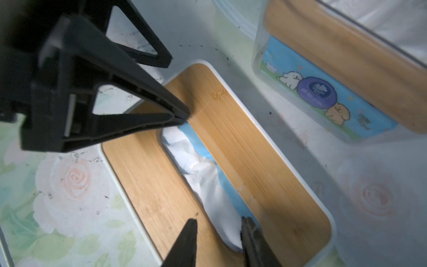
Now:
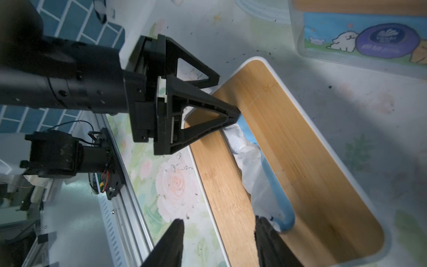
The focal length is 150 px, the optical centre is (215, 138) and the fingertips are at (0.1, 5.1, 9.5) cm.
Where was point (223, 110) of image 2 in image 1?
[169, 106]
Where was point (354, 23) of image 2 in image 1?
[303, 67]
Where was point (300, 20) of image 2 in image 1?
[264, 40]
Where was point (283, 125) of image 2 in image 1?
[238, 135]
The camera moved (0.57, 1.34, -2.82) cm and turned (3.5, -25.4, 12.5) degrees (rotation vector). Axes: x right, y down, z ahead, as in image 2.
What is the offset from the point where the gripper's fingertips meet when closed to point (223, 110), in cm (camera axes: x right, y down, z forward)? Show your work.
Same point in image 1: (169, 106)
Lens distortion: small
With the camera's turn undone = (169, 106) rotated by (-3.5, 25.4, -12.5) degrees = (232, 120)
Shift in y = 120 - 110 = 10 px
Pixels from centre = 120 - 138 = -18 px
Depth = (focal length * move down - pixels from centre * move ahead) / shift = (150 * 1.34 - (-18) * (-2.82)) / 10 = (201 - 50.76) / 10 = 150.24 / 10 = 15.0 cm
Right of the camera ≈ 0.8 cm
Down from the camera ≈ -2.5 cm
From the fingertips = (right, down, depth) - fingertips = (0.8, -2.5, 15.0) - (0.1, 5.1, 9.5) = (0.7, -7.6, 5.5) cm
Would the fingertips close on that exact spot? no
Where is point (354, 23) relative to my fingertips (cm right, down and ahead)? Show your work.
Same point in image 1: (303, 67)
Lens distortion: small
With the camera's turn undone = (303, 67) rotated by (-3.5, 25.4, -12.5) degrees = (397, 15)
Shift in x = 397 - 354 = 43 px
Pixels from centre = 397 - 215 = 182 px
Depth = (focal length * move right - pixels from centre * move ahead) / shift = (150 * 0.57 - 182 * (-2.82)) / 43 = (85.5 - (-513.24)) / 43 = 598.74 / 43 = 13.9 cm
Right of the camera ≈ 12.9 cm
Down from the camera ≈ -10.0 cm
From the fingertips = (right, down, depth) - fingertips = (12.9, -10.0, 13.9) - (0.1, 5.1, 9.5) = (12.8, -15.1, 4.4) cm
Would the fingertips close on that exact spot? no
